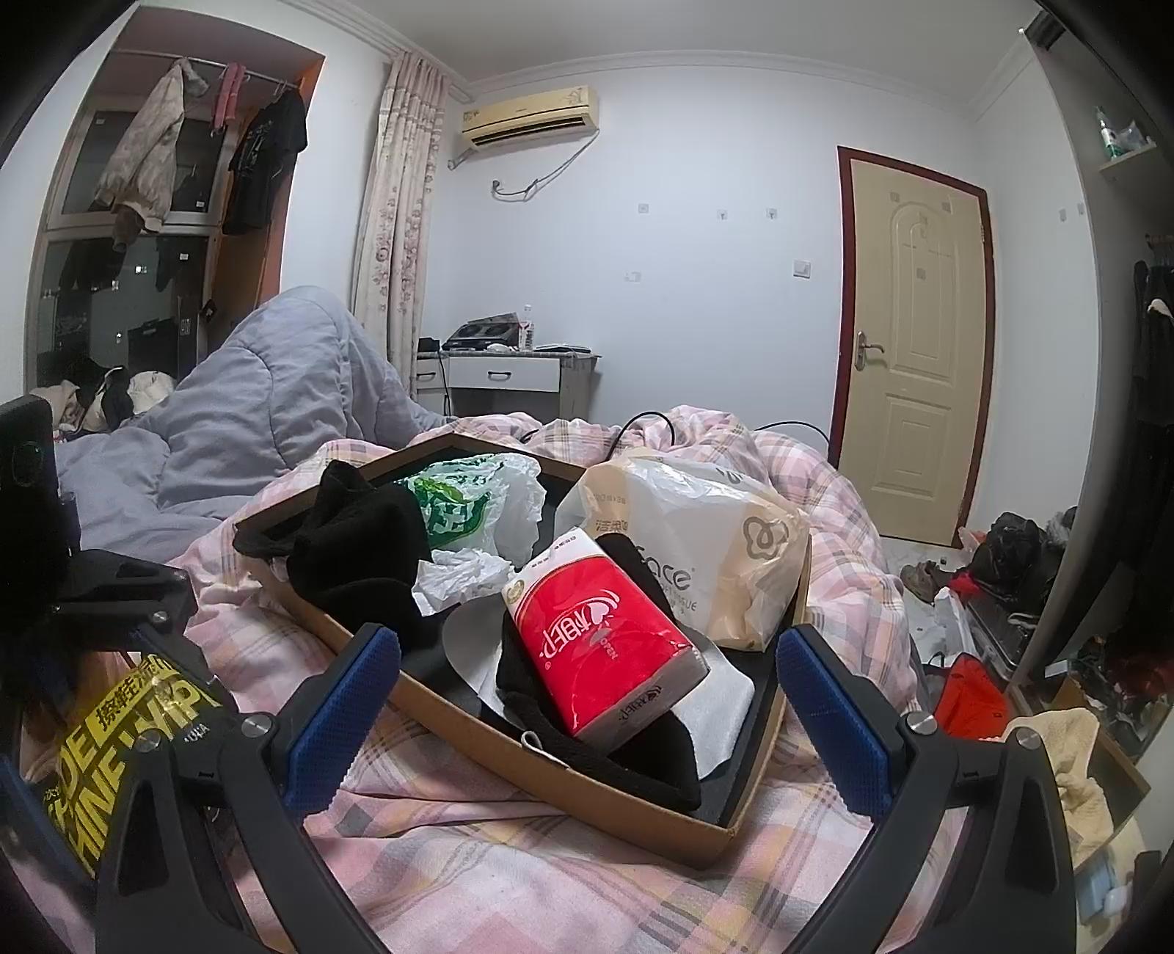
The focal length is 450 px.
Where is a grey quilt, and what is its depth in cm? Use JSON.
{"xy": [299, 379], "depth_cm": 51.3}
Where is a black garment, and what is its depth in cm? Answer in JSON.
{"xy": [654, 766], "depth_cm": 14.2}
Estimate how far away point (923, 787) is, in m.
0.043
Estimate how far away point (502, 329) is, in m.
2.175
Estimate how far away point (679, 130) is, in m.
1.746
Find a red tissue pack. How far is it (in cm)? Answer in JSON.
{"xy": [613, 660], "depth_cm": 14.7}
